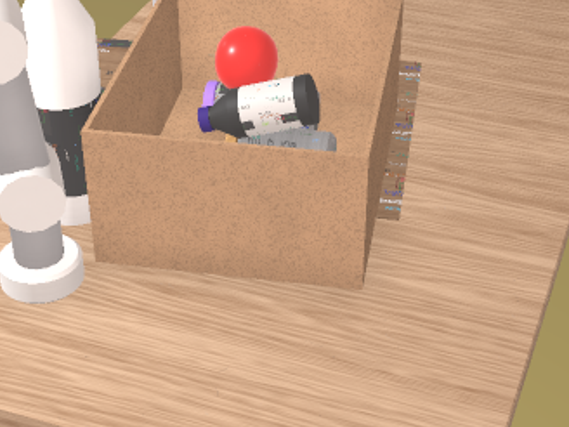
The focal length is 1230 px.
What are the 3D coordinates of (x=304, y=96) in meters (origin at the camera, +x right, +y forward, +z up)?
(0.022, 1.376, 0.131)

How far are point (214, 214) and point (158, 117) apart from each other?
0.999 feet

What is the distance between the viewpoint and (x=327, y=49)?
63.56 inches

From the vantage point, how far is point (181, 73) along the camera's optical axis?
5.478 ft

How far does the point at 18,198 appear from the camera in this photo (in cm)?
123.6

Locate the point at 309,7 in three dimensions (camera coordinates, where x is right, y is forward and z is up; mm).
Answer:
(32, 1584, 265)

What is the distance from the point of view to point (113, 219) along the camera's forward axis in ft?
4.369

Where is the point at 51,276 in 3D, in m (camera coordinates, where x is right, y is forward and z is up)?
(-0.247, 1.296, -0.067)

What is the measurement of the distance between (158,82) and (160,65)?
0.022m

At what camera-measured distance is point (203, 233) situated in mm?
1322

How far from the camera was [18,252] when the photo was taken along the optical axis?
1.300 m

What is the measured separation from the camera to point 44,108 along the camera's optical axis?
1.339m

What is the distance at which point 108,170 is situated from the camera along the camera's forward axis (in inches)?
51.00

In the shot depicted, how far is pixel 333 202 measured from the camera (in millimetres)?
1270

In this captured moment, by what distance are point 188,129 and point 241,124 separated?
0.211 meters
